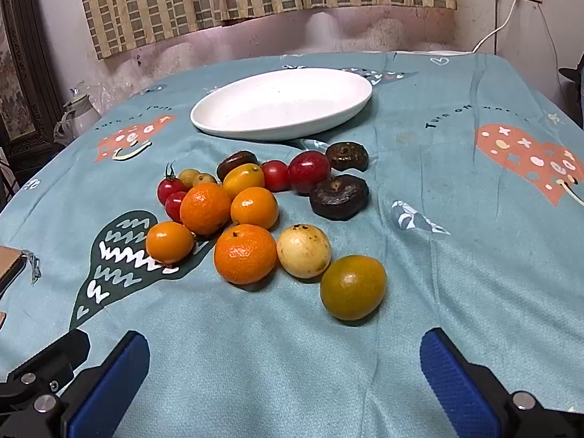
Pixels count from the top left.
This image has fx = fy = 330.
One of the fruits measures 4 centimeters across.
